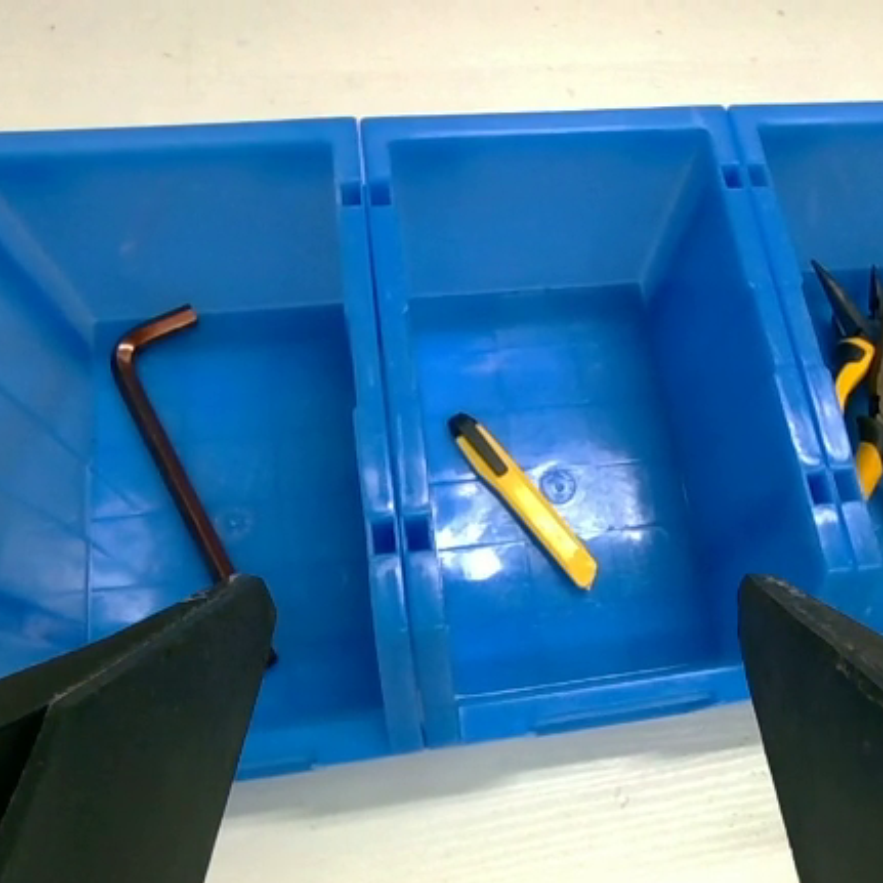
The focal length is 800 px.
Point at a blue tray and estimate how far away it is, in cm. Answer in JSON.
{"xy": [591, 281], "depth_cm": 41.8}
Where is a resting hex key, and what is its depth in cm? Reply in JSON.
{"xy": [181, 318], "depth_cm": 38.0}
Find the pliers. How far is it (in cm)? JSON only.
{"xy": [877, 353], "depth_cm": 38.7}
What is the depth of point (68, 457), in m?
0.346
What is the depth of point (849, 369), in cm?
38.3
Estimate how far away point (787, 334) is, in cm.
30.0
